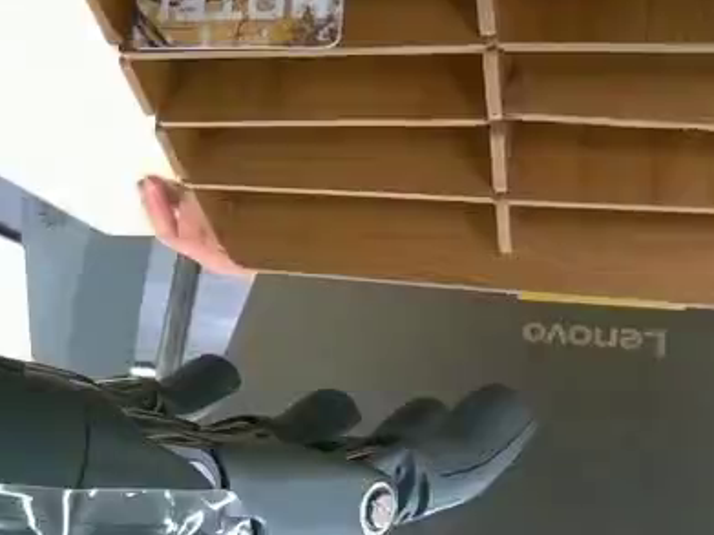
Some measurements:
Estimate the distance between the camera and the surface at 386,220.
26.8 centimeters
How far off is the surface at 448,243 from the surface at 652,234?
6.3 centimeters
I'm checking: the surface at 369,212 further than 20 centimeters from the camera? Answer yes or no.
yes
